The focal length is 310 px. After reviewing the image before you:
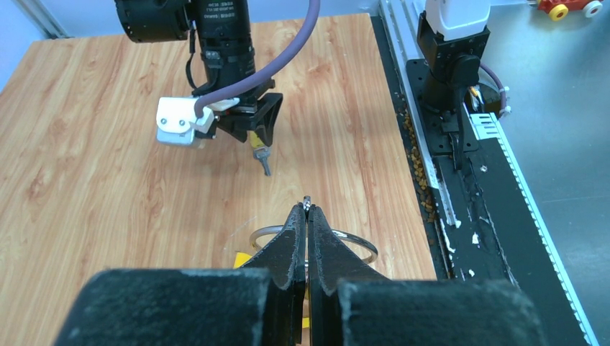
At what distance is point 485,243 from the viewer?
38.4 cm

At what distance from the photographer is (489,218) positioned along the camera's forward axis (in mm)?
396

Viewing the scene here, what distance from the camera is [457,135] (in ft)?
1.485

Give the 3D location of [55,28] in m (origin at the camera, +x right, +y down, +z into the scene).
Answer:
(-0.563, -0.324, 0.677)

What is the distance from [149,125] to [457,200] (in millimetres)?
487

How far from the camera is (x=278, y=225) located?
1.350ft

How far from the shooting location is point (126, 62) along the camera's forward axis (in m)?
0.597

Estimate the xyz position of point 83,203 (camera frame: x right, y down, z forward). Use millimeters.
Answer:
(-327, 40, 442)

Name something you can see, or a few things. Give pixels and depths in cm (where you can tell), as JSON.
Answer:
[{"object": "key", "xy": [264, 162], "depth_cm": 44.5}, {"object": "keyring", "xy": [357, 240]}]

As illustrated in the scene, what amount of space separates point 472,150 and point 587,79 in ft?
0.865

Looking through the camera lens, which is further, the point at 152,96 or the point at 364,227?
the point at 152,96

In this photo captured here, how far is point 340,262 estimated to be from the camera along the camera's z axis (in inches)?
3.29

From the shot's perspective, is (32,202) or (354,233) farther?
(32,202)

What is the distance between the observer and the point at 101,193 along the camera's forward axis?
449mm

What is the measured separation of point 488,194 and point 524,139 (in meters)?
0.121

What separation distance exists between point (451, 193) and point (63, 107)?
0.654 metres

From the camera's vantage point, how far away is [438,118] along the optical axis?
1.560ft

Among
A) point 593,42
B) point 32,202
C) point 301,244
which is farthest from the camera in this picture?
point 593,42
